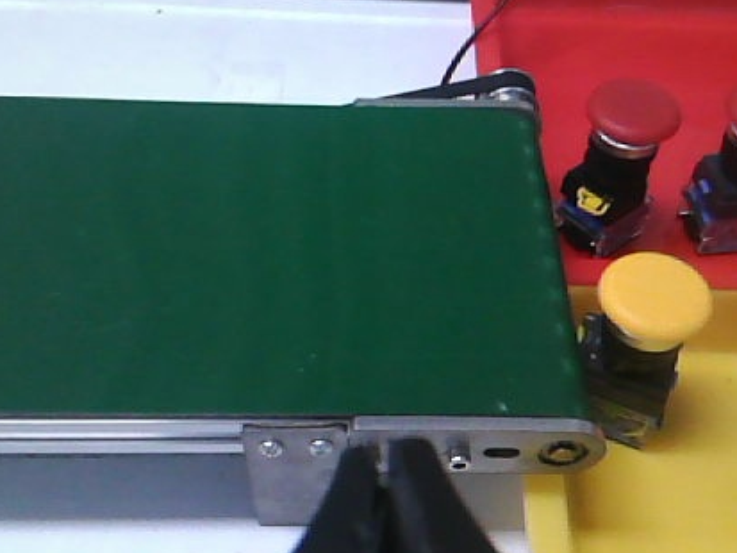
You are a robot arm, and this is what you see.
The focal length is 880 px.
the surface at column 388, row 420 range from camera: 27 cm
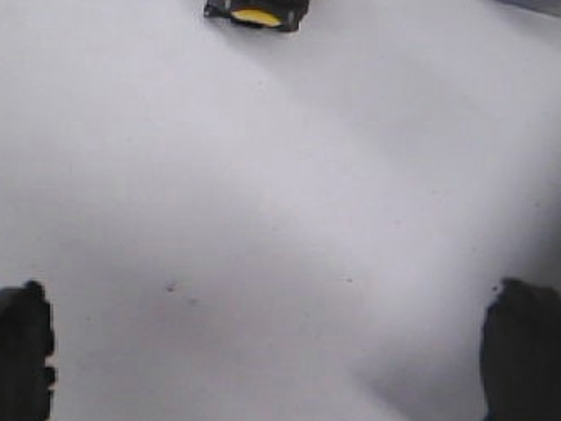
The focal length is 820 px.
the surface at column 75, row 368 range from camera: 26 cm
